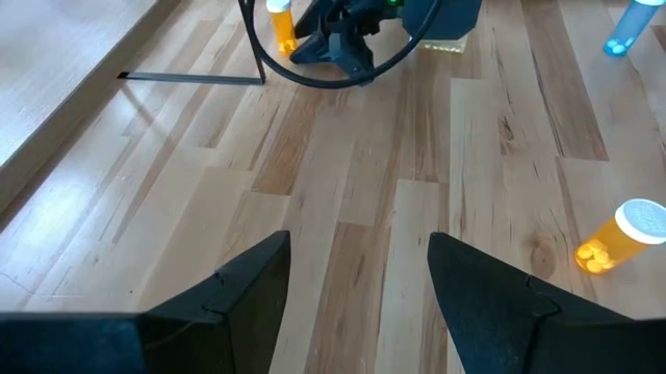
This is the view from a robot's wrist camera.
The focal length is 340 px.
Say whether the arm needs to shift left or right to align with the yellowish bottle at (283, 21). The answer is left.
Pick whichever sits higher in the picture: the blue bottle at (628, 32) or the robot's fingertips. In the picture, the blue bottle at (628, 32) appears higher than the robot's fingertips.
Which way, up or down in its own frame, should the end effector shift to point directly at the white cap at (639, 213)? Shift down.
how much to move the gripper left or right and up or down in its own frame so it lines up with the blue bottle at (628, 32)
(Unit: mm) It's 289 mm right and 90 mm up.
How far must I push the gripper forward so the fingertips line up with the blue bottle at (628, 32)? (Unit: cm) About 28.2 cm along the axis.
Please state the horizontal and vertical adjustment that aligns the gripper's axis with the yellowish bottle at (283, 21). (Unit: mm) Shift 69 mm left and 105 mm up.
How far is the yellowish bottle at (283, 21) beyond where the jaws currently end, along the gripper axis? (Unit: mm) Around 320 mm to go.
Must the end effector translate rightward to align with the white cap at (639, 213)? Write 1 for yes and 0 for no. 1
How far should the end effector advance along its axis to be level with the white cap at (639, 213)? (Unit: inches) About 3.1 in along the axis.
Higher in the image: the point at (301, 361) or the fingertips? The fingertips are higher in the image.
